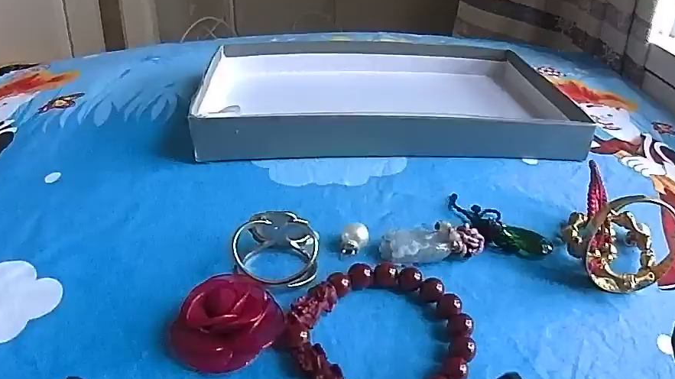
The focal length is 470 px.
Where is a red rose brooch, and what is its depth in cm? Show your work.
Pixel: (228, 317)
Edges: (181, 360), (264, 289)
Size in the image = √((264 - 181)² + (360 - 289)²) = 109 px
Actual size ≈ 4.6 cm
Distance from the camera = focal length × actual size / size in the image = 470 × 4.6 / 109 = 19.8 cm
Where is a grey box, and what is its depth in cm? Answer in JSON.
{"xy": [335, 96], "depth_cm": 38.2}
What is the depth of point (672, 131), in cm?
37.1
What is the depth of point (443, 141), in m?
0.298
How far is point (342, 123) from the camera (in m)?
0.288
